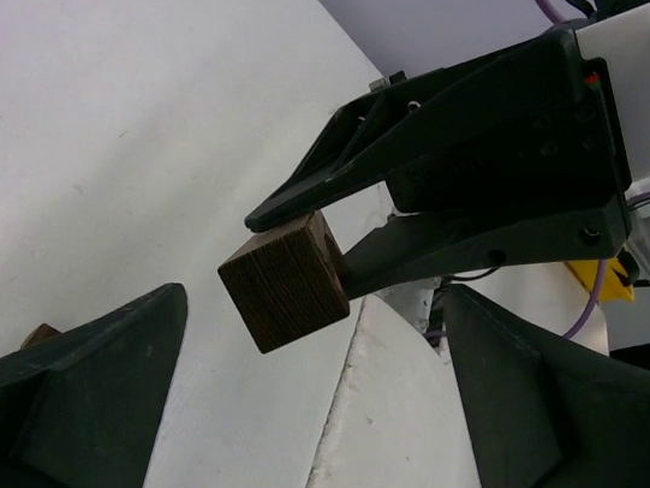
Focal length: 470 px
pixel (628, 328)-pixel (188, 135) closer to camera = pixel (188, 135)
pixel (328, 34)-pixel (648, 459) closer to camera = pixel (648, 459)
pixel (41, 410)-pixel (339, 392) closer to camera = pixel (41, 410)
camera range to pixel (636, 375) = 7.4 centimetres
